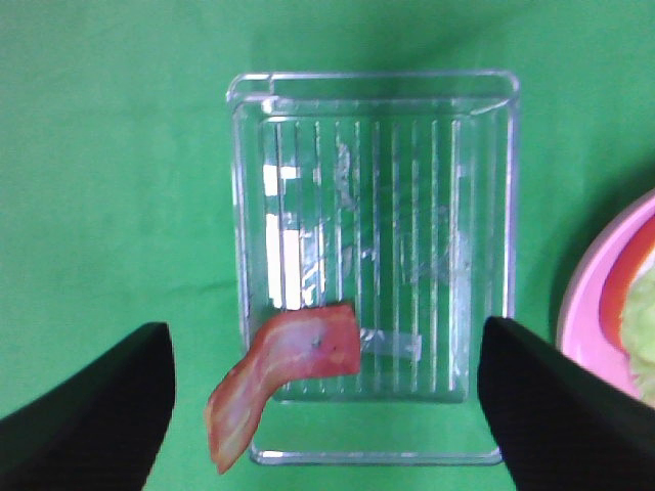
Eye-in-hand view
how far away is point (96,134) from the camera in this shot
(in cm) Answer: I'd estimate 28.1 centimeters.
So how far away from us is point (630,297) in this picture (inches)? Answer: It's about 10.6 inches away.
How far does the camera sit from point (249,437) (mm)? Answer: Approximately 247 millimeters.
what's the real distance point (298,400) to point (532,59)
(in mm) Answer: Around 235 millimeters.
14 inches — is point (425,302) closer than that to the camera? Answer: yes
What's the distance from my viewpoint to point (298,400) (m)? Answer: 0.307 meters, roughly.
